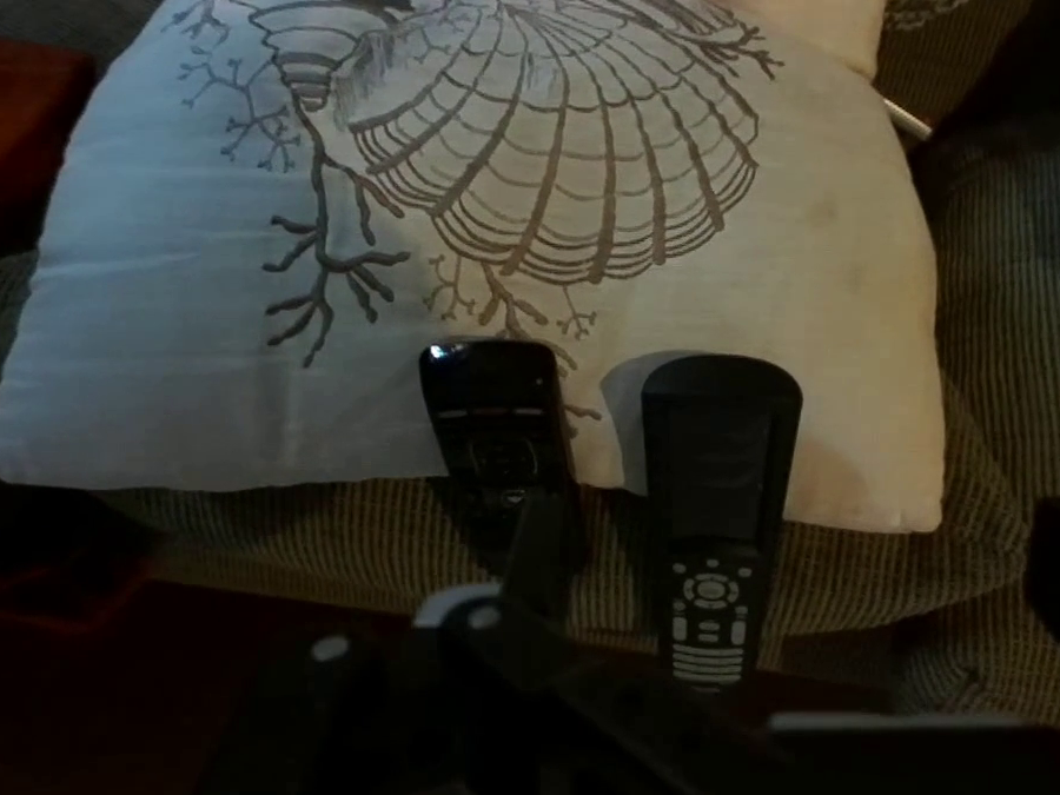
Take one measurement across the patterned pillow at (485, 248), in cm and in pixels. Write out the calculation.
Real size ≈ 38.8 cm
Edges: (46, 225), (934, 273)
Size in the image = sqrt((934 - 46)^2 + (273 - 225)^2) = 889 px
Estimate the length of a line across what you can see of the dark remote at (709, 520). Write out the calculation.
Real size ≈ 5.7 cm
Edges: (650, 511), (779, 532)
Size in the image = sqrt((779 - 650)^2 + (532 - 511)^2) = 131 px
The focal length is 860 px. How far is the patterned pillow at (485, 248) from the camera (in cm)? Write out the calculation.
Depth = focal length * real size / size in the image = 860 * 38.8 / 889 = 37.5 cm
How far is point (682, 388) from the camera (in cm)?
33.2
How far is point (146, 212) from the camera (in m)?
0.355
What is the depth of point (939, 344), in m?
0.581
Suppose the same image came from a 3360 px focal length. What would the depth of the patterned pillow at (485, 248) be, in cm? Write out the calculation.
Depth = focal length * real size / size in the image = 3360 * 38.8 / 889 = 146.6 cm
